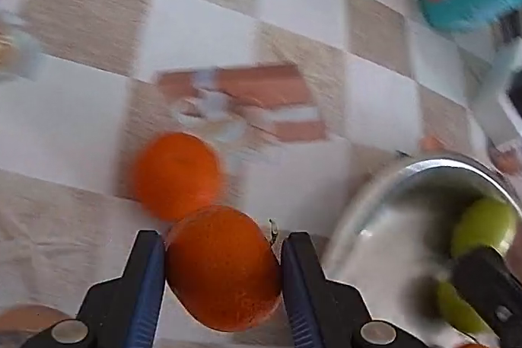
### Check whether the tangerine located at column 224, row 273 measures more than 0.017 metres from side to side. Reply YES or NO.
YES

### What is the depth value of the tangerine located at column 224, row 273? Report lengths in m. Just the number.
0.110

